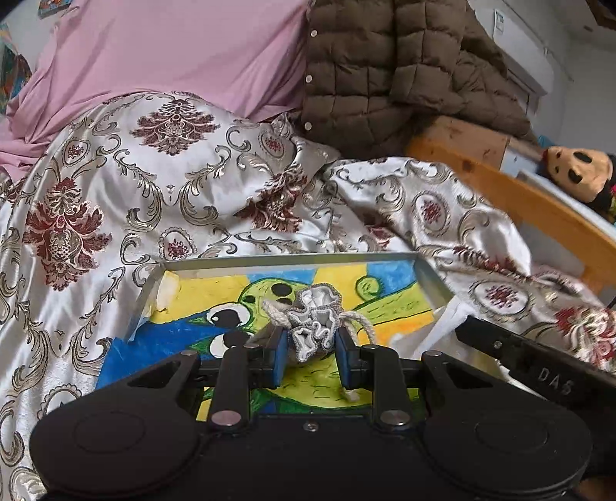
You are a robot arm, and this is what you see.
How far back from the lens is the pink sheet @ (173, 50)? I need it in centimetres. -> About 60.7 centimetres
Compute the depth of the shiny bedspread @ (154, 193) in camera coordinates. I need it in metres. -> About 0.387 metres
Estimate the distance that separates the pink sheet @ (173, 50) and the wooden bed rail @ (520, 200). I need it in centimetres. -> About 95.8 centimetres
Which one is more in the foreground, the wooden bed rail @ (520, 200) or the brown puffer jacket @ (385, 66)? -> The wooden bed rail
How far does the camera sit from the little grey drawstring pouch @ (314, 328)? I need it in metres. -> About 0.145 metres
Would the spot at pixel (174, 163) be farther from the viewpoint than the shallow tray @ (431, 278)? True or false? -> True
